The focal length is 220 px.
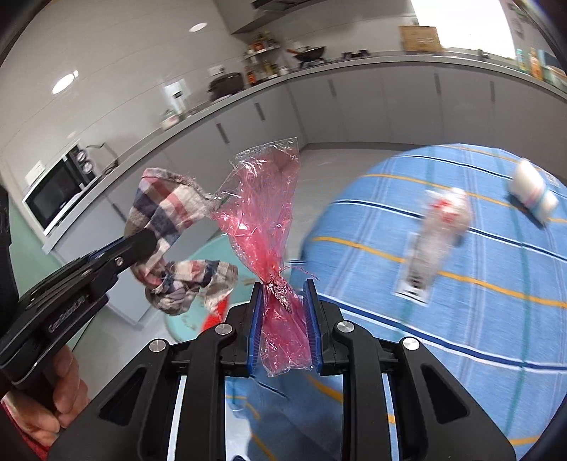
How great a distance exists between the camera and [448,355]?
126 mm

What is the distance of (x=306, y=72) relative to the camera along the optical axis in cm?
140.5

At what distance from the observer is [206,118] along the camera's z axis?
1.133m

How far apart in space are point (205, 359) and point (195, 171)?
1273 mm

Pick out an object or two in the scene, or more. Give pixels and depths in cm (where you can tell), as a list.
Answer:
- microwave [57,191]
- blue checked tablecloth [478,301]
- paper cup [533,198]
- crinkled red plastic bag [264,220]: 11.6 cm
- clear wrapper [439,230]

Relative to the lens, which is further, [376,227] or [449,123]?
[449,123]

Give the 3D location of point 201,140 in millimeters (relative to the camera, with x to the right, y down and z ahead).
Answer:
(-466, -547, 1152)

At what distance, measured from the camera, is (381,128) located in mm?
1454

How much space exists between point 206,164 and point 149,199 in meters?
1.196

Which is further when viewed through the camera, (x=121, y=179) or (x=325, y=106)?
(x=325, y=106)

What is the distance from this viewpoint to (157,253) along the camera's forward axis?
0.460 feet

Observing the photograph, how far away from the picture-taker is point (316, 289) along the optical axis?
0.227m

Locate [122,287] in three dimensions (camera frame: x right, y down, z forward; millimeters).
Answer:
(-850, 292, 928)

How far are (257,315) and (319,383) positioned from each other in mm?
122

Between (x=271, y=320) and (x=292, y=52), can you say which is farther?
(x=292, y=52)

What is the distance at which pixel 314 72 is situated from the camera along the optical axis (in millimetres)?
1372

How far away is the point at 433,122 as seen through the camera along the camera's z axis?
1.143m

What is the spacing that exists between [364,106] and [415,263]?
1631 mm
